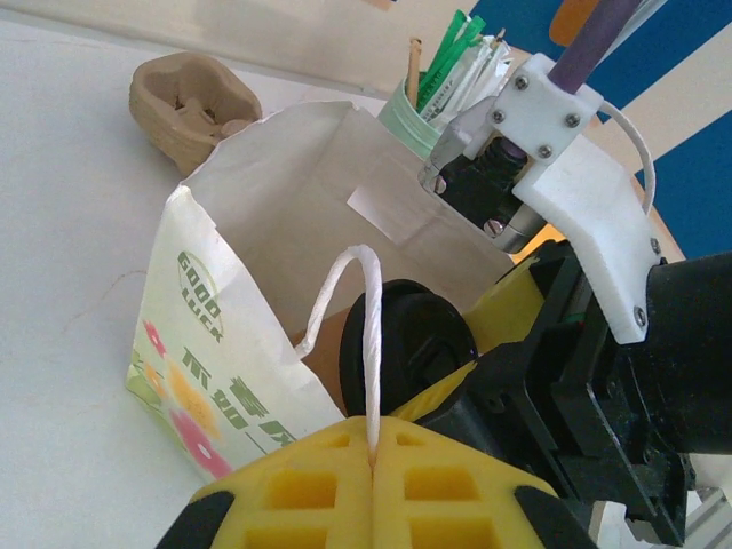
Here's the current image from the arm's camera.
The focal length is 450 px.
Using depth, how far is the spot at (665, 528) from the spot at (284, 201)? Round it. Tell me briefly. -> Around 24 cm, point to point.
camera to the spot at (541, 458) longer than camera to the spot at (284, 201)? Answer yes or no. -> No.
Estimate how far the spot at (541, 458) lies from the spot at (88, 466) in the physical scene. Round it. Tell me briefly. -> Straight line: 32 cm.
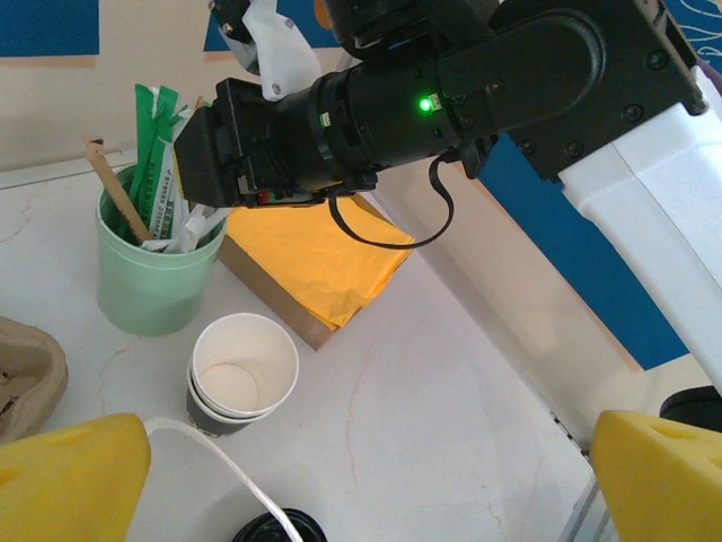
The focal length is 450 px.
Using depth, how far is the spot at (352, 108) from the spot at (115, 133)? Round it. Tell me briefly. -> Around 49 cm, point to point.
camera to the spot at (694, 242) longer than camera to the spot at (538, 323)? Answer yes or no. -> No.
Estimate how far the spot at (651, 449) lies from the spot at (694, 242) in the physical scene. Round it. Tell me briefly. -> Straight line: 13 cm.
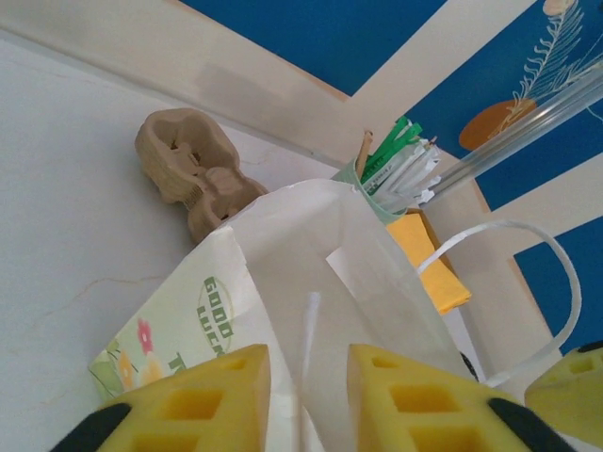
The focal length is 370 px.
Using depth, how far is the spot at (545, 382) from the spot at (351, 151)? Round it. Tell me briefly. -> Around 67 cm, point to point.
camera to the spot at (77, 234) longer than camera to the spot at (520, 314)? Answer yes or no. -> No.
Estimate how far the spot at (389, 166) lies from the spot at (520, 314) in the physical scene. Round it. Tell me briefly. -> Straight line: 49 cm.
